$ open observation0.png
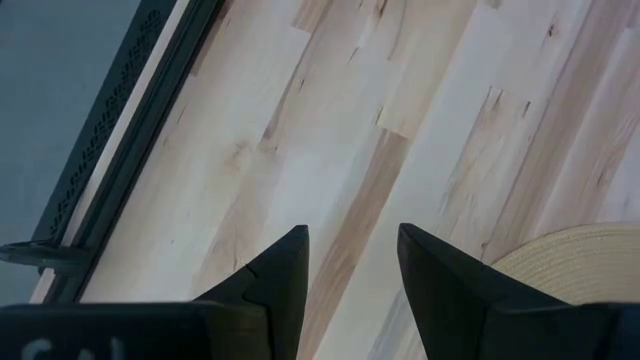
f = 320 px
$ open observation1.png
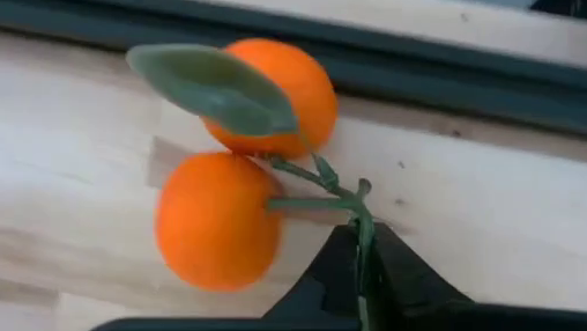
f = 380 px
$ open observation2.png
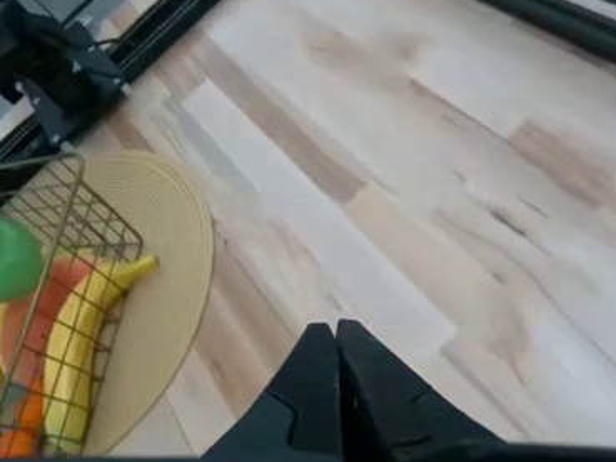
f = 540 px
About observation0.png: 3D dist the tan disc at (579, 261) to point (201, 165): 35.8 cm.
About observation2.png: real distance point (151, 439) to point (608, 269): 37.1 cm.
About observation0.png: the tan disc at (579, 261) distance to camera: 28.5 cm.
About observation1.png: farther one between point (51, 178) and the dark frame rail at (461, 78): Point (51, 178).
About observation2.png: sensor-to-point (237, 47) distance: 64.5 cm.
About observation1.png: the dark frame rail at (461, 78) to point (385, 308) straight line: 9.1 cm.
